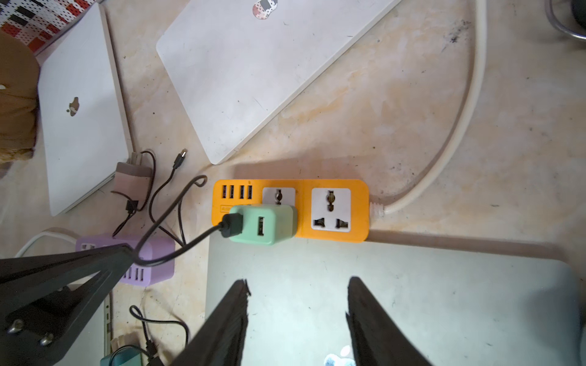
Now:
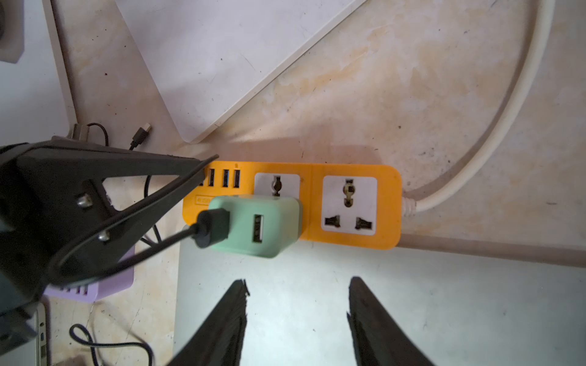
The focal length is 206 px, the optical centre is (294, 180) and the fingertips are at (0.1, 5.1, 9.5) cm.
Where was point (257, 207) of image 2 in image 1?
[260, 212]
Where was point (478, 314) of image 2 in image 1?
[435, 294]
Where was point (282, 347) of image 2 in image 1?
[286, 322]
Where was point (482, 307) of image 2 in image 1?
[438, 288]
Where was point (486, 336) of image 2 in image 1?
[441, 311]
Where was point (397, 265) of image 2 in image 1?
[372, 256]
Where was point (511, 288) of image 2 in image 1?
[461, 274]
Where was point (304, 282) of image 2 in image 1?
[301, 271]
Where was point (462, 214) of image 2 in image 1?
[424, 215]
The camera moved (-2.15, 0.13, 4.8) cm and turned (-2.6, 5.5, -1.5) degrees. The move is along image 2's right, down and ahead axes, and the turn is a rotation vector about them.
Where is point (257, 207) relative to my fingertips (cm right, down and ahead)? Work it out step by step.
Same point in image 1: (260, 212)
Lens distortion: small
Without the rotation = (260, 212) rotated by (2.6, -5.5, 1.5) degrees = (239, 202)
Shift in x = 239 - 257 = -18 px
Pixels from centre = 239 - 294 = -55 px
Depth = (focal length * move right - pixels from centre * move ahead) / shift = (206 * (-2.15) - (-55) * 4.8) / (-18) = (-442.9 - (-264)) / (-18) = -178.9 / (-18) = 9.9 cm
Right of the camera = (x - centre x) * depth / focal length = (257 - 294) * 9.9 / 206 = -1.8 cm
Down from the camera = (y - centre y) * depth / focal length = (207 - 180) * 9.9 / 206 = 1.3 cm
Offset = (right, down, depth) - fingertips = (-1.8, 1.3, 9.9) - (0.1, 5.1, 9.5) = (-1.9, -3.8, 0.4) cm
Is that point where the fingertips would close? no
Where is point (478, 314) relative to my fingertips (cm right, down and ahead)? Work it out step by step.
Same point in image 1: (435, 294)
Lens distortion: small
Without the rotation = (435, 294) rotated by (2.6, -5.5, 1.5) degrees = (402, 279)
Shift in x = 402 - 478 = -76 px
Pixels from centre = 402 - 294 = 108 px
Depth = (focal length * move right - pixels from centre * move ahead) / shift = (206 * (-2.15) - 108 * 4.8) / (-76) = (-442.9 - 518.4) / (-76) = -961.3 / (-76) = 12.6 cm
Right of the camera ~ 11.3 cm
Down from the camera ~ 7.7 cm
Offset = (right, down, depth) - fingertips = (11.3, 7.7, 12.6) - (0.1, 5.1, 9.5) = (11.2, 2.6, 3.1) cm
Is that point where the fingertips would close? no
